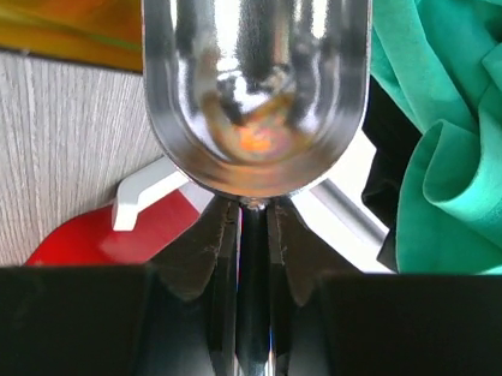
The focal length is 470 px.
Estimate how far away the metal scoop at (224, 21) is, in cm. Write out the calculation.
Actual size ~ 5.5 cm
Edges: (144, 21), (369, 21)
Apparent size = 369 - 144 = 225 px
Distance from the camera = focal length * actual size / apparent size = 470 * 5.5 / 225 = 11.5 cm
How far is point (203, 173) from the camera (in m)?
0.12
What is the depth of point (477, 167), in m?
0.21
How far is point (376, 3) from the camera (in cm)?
23.6
